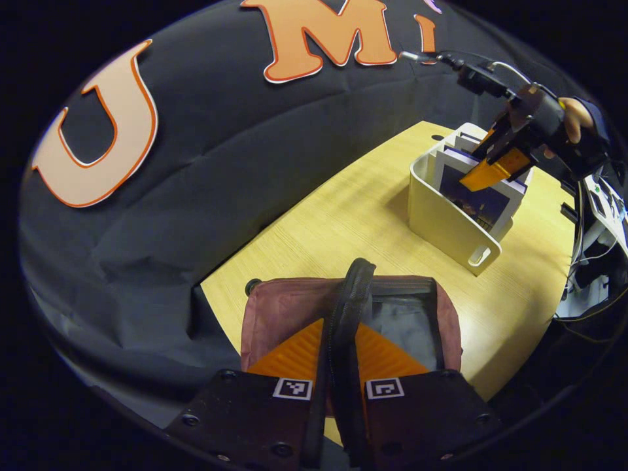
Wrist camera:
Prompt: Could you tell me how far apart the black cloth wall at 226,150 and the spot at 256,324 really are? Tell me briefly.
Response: Just about 39.7 cm.

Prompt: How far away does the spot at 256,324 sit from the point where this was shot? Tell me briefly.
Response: Maybe 37.7 cm.

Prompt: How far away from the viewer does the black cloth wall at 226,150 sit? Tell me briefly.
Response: Around 35.9 cm.

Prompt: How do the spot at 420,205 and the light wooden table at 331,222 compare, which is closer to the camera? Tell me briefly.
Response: The spot at 420,205, by the look of it.

